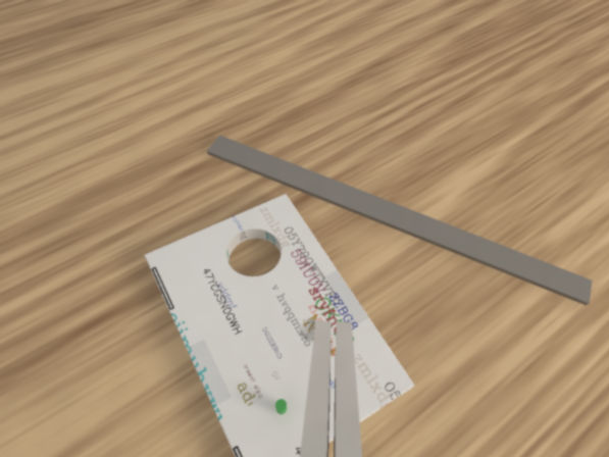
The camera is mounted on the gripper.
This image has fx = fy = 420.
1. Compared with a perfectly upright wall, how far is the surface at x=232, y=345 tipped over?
90 deg
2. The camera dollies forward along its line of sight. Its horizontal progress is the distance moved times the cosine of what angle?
58 deg
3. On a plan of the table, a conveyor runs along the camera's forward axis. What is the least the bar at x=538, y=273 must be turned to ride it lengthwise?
67 deg
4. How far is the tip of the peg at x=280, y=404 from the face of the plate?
1 centimetre
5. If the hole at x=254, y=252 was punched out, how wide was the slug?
3 centimetres
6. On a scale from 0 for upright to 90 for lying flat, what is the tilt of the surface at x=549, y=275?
90 deg
